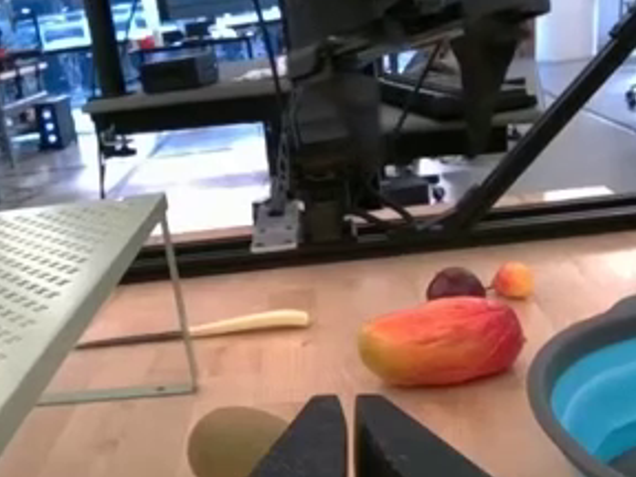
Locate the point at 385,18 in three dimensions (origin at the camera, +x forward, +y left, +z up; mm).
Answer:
(485, -43, 143)

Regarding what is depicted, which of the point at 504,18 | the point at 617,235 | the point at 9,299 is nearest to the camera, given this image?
the point at 9,299

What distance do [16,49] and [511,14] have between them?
4990mm

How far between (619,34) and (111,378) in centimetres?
58.4

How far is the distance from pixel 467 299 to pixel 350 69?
18.7cm

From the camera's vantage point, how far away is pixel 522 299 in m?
0.64

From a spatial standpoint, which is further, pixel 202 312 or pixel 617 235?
pixel 617 235

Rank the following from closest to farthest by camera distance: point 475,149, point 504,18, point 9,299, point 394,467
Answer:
point 394,467
point 9,299
point 504,18
point 475,149

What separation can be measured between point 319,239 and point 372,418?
2.287 ft

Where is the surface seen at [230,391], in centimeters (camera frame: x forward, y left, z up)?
(53.0, 6.6, -11.6)

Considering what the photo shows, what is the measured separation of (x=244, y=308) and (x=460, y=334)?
252 millimetres

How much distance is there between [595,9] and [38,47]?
12.305 feet

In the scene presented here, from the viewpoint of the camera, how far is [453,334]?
495 millimetres

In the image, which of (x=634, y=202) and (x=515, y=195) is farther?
(x=515, y=195)

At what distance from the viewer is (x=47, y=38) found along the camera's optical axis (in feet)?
15.88

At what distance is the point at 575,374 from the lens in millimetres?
375

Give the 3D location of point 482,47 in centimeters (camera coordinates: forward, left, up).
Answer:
(45.4, -10.0, 11.6)

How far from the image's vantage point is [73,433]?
0.49 meters

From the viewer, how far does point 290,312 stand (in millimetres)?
628

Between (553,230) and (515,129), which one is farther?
(515,129)

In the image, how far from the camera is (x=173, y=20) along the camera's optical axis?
47.00 inches

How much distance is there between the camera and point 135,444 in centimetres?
47.5

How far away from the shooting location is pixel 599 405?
0.38 metres
